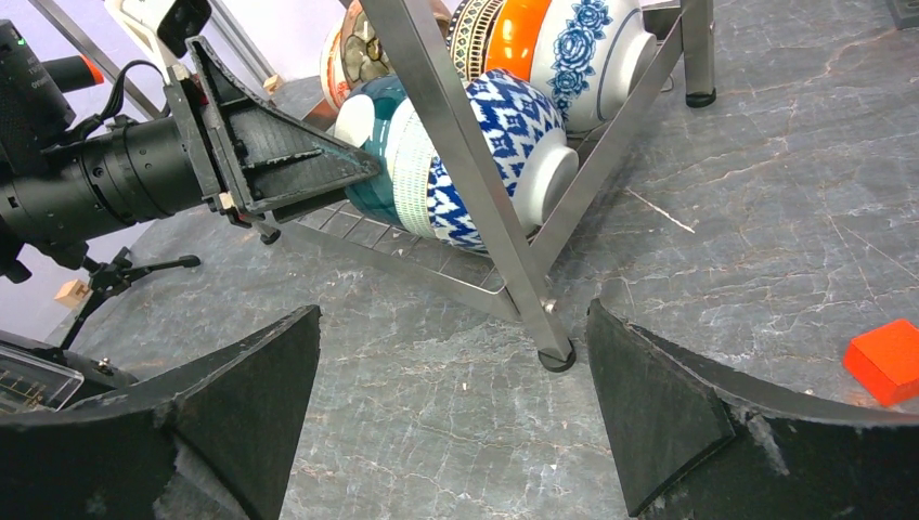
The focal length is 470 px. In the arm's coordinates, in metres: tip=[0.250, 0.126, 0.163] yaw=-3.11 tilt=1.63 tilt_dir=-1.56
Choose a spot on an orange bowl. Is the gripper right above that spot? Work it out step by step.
Orange bowl: at (502, 54)
Where the gripper would land: (568, 470)
Gap right in the picture ≈ 0.022 m, after correcting for the viewing angle (in raw pixels, the point is left of the landing spot)
Gap up in the picture ≈ 0.228 m
Picture right, in the arm's axes = (cos(yaw), sin(yaw)) = (cos(-3.11), sin(-3.11)) = (-1.000, -0.032)
Picture up, in the arm's axes = (-sin(yaw), cos(yaw)) = (0.032, -1.000)
Move = gap right × picture right + gap up × picture up = 0.022 × (-1.000, -0.032) + 0.228 × (0.032, -1.000) = (-0.015, -0.229) m
New position = tip + move = (0.250, 0.126) + (-0.015, -0.229) = (0.235, -0.103) m
Distance to move = √((-0.015)² + (-0.229)²) = 0.229 m
Lined up (within 0.02 m)? 0.229 ≥ 0.02, so no
